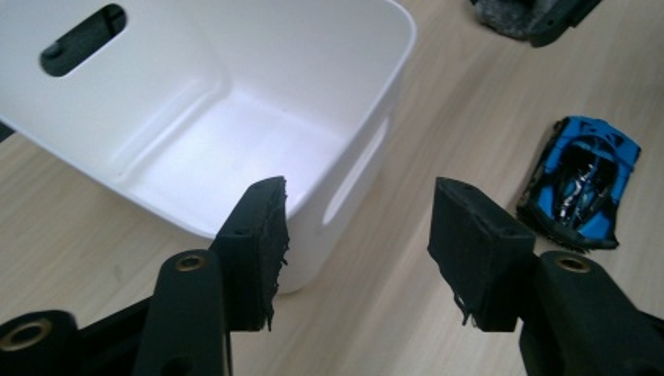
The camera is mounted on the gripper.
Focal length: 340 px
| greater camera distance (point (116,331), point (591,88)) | point (591,88) |
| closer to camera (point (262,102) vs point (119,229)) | point (119,229) |
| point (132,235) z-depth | 304 millimetres |
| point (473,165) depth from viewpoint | 324 millimetres |
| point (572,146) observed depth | 302 millimetres |
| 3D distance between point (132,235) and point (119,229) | 15 millimetres |
